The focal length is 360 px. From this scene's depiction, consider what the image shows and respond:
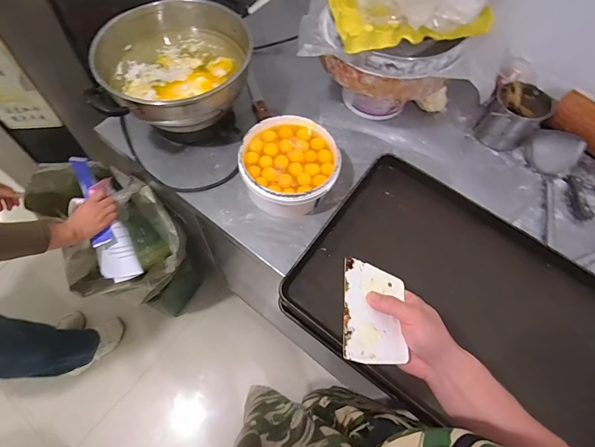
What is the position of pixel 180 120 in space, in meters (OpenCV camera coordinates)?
(-0.255, -0.225, 0.754)

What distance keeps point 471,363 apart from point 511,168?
62.0 cm

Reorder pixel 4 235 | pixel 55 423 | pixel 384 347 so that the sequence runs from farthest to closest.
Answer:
pixel 55 423 → pixel 4 235 → pixel 384 347

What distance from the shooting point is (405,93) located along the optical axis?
725mm

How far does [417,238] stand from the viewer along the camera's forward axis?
737 millimetres

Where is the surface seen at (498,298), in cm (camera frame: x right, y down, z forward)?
(38.0, 14.2, 70.5)

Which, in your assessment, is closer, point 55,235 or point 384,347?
point 384,347

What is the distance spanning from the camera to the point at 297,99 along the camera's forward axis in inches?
37.13

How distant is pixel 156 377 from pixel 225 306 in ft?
1.190

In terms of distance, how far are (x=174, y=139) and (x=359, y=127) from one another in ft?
1.531

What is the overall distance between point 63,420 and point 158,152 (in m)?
1.118

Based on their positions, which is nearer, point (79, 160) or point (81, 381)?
point (79, 160)

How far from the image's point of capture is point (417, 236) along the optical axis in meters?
0.737

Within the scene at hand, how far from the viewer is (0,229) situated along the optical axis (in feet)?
1.978

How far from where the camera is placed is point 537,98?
2.804 feet

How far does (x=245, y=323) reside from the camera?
1446mm

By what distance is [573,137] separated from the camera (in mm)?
850

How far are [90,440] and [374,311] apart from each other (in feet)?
4.221

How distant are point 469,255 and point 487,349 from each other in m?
0.175

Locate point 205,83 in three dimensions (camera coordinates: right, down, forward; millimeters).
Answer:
(-205, -311, 772)

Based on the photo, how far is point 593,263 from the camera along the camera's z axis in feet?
2.528

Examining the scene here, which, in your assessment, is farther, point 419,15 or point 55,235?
point 55,235

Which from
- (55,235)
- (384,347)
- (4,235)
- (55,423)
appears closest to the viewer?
(384,347)
